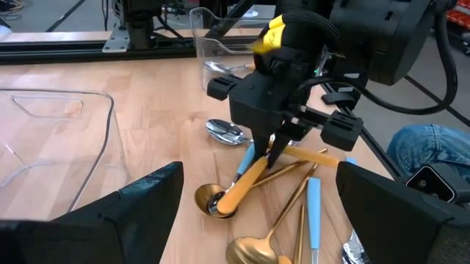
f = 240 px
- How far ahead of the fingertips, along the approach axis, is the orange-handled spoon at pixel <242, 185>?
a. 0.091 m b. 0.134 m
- b
